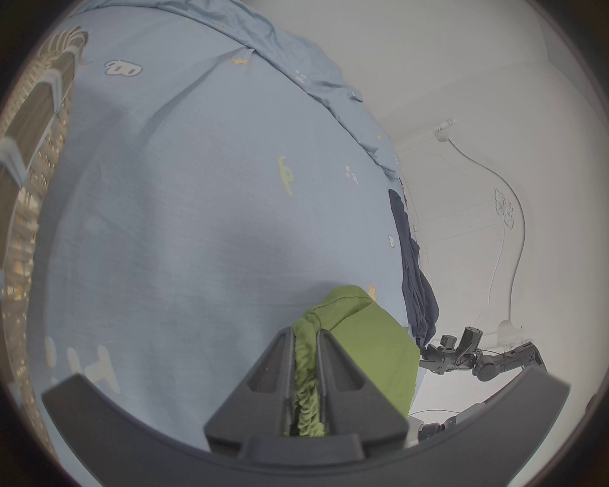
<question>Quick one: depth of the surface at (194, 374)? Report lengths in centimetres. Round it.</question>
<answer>About 7 cm</answer>
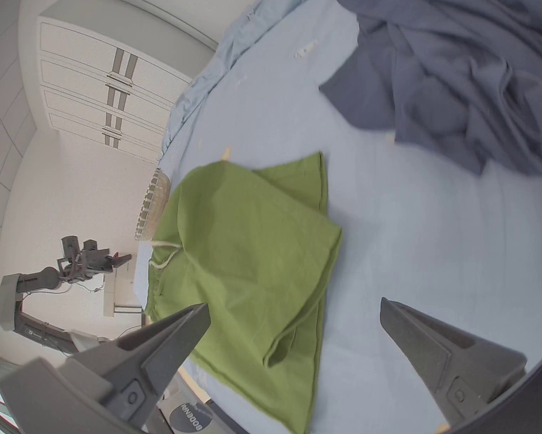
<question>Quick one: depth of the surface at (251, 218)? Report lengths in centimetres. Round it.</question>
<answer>About 22 cm</answer>
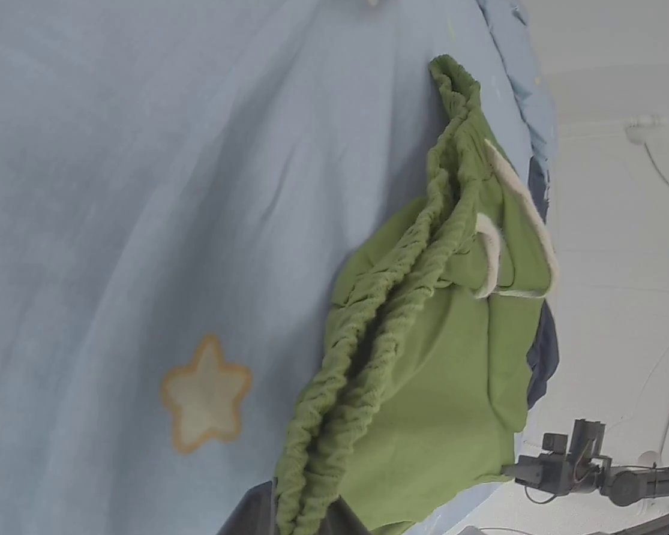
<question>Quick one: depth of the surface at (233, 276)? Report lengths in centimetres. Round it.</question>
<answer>About 10 cm</answer>
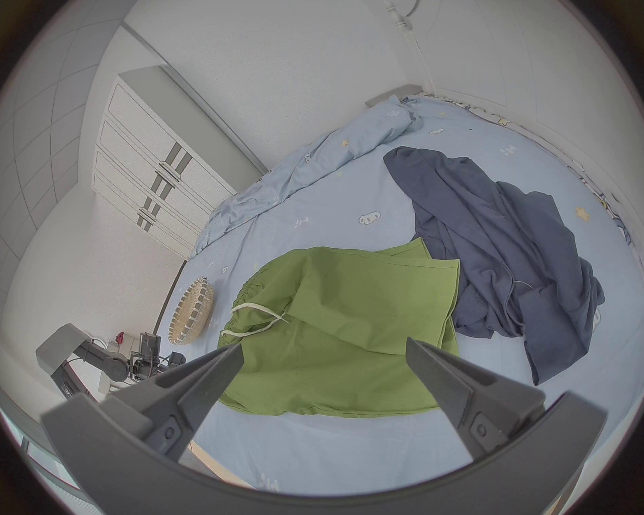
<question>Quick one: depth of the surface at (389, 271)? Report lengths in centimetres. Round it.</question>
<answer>About 28 cm</answer>
